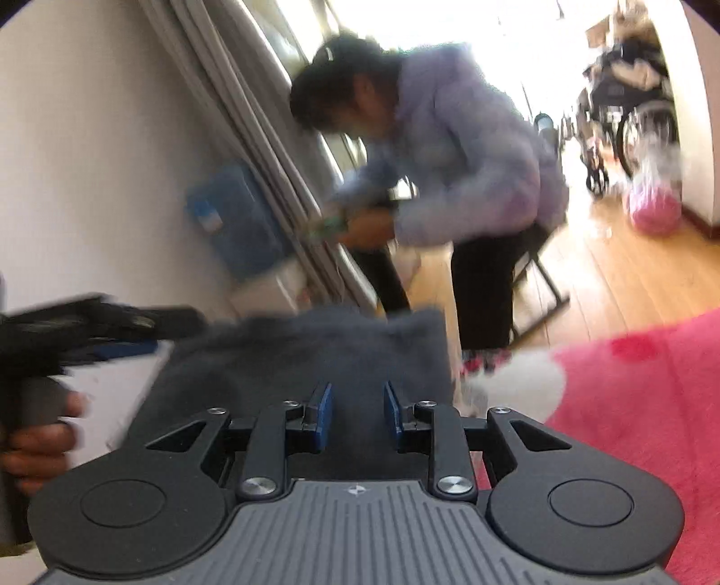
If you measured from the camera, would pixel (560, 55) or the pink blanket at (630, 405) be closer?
The pink blanket at (630, 405).
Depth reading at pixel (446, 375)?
Roughly 15.8 cm.
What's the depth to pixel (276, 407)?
Roughly 9.1 cm.
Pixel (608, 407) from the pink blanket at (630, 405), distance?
Roughly 1.9 cm.
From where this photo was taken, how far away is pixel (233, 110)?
Roughly 85.7 cm.
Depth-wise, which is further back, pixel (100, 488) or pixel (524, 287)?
Pixel (524, 287).
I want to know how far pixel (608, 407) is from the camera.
Roughly 18.1 cm.
